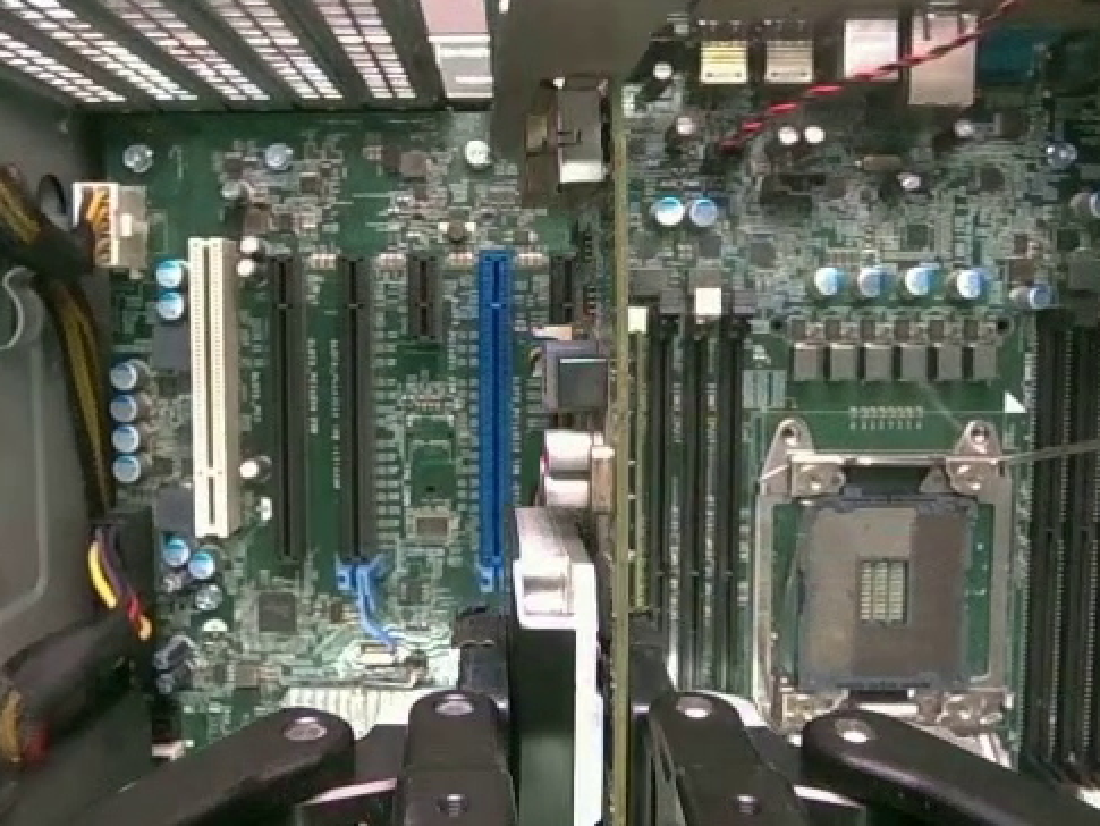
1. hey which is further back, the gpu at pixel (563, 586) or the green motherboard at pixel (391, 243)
green motherboard
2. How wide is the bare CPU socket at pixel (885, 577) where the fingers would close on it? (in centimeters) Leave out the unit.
5.0
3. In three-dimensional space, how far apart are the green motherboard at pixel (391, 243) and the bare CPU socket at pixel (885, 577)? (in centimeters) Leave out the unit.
17.8
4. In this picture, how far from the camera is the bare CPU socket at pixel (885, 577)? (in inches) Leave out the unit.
10.5
